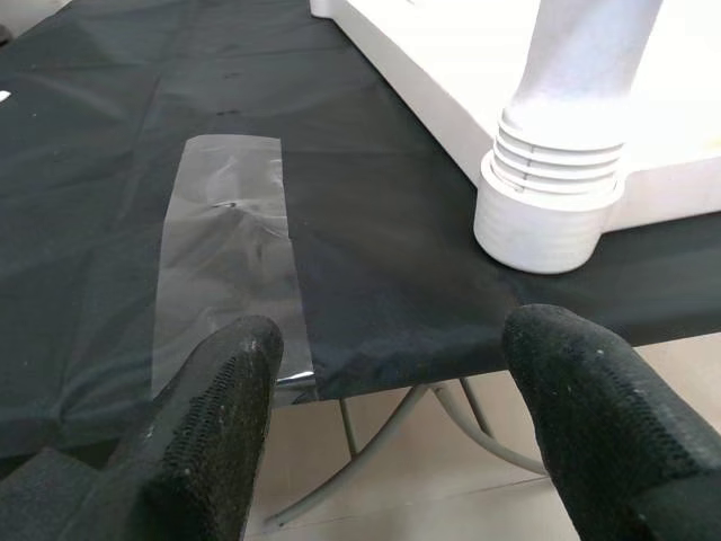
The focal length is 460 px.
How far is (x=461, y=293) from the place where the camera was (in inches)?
7.89

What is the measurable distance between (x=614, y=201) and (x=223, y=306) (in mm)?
172

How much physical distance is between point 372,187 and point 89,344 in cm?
16.3

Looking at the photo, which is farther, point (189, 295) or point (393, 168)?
point (393, 168)

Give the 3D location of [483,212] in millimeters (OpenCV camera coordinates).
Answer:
(56, -26, 207)

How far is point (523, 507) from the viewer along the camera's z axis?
0.768 metres

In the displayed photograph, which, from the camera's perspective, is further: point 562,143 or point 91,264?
point 91,264

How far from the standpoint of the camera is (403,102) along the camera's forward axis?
0.353m

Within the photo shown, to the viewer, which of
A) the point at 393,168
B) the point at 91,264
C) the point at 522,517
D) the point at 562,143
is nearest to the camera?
the point at 562,143

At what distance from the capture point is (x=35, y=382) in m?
0.174

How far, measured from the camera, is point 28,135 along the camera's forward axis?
0.328m

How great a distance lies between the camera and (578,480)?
0.234 ft

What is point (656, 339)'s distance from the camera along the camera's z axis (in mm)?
187

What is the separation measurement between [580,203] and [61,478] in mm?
183

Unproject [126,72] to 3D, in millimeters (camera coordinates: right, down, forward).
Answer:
(-220, -185, 423)

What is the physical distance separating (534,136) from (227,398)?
0.149m

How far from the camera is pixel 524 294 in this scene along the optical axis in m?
0.198

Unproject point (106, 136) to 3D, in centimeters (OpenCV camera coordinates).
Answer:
(-18.1, -9.5, 32.2)

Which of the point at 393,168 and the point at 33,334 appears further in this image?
the point at 393,168

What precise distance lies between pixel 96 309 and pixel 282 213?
0.101 meters

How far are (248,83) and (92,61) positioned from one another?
0.188 metres

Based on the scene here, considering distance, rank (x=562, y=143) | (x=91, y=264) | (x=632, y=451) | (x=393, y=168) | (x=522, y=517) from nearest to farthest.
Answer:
(x=632, y=451), (x=562, y=143), (x=91, y=264), (x=393, y=168), (x=522, y=517)

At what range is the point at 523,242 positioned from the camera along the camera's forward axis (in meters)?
0.197
